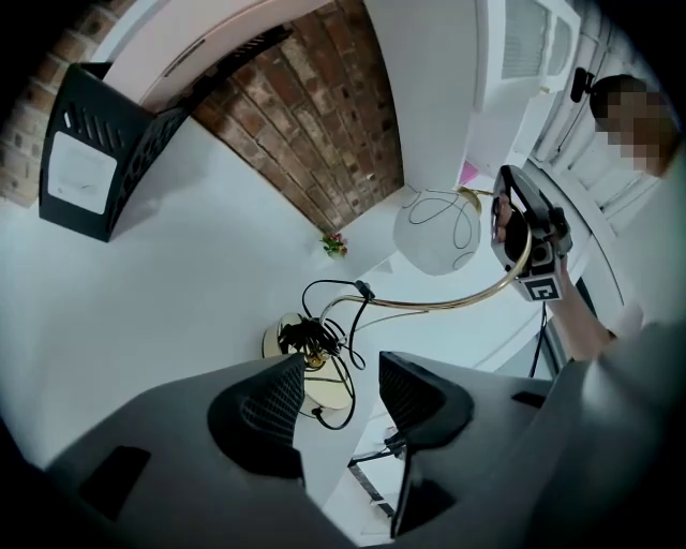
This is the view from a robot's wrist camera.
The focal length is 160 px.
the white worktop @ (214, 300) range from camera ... 20.7 cm.
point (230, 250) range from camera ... 27.3 cm.
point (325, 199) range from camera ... 63.0 cm.
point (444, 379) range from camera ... 6.0 cm.
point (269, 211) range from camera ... 43.1 cm.
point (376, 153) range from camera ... 53.6 cm.
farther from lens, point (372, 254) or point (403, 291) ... Point (403, 291).
